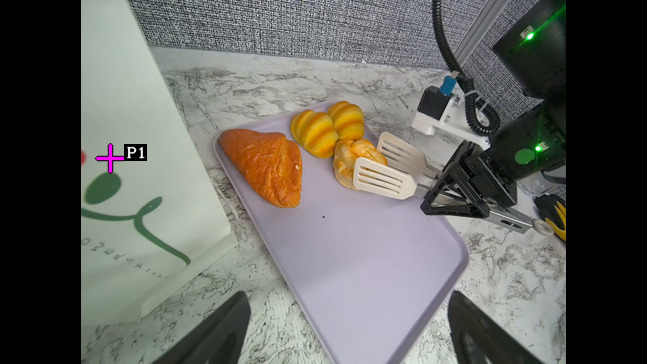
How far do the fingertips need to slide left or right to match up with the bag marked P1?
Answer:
4.2 inches to the left.
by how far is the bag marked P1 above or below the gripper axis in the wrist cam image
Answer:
2.3 inches up.
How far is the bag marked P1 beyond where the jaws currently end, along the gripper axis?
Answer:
Approx. 1.1 inches.
